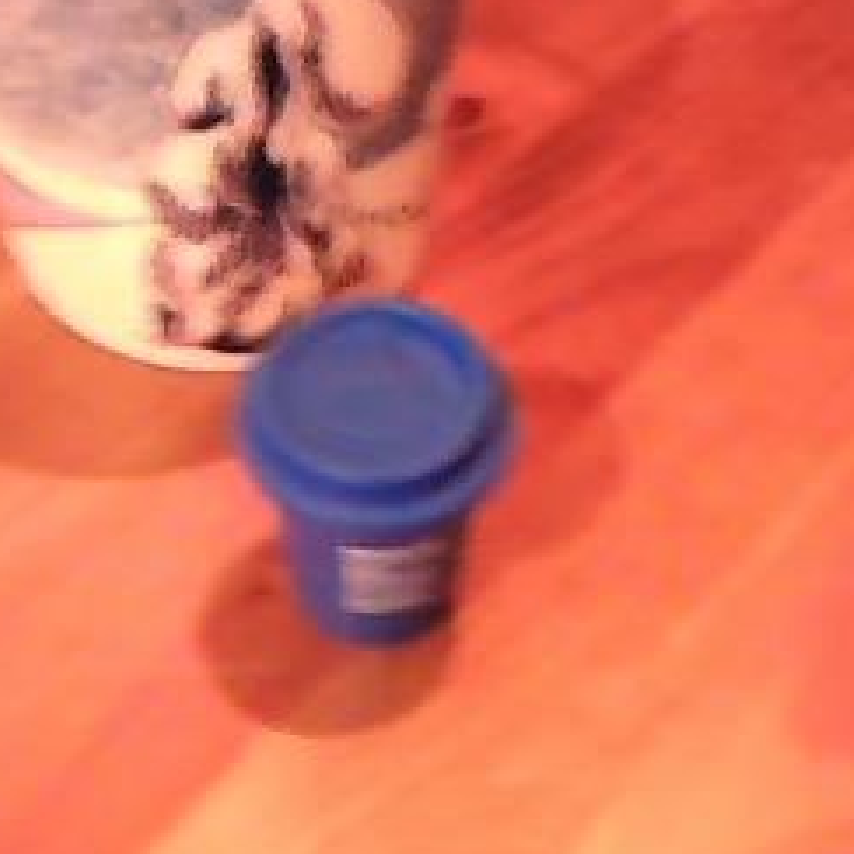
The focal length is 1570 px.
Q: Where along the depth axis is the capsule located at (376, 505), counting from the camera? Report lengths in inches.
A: Around 7.7 inches.
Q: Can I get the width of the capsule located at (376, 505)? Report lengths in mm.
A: 33 millimeters or so.
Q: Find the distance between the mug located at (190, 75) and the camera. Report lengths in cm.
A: 20.4 centimeters.
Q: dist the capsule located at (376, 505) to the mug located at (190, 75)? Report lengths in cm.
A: Looks like 6.1 centimeters.
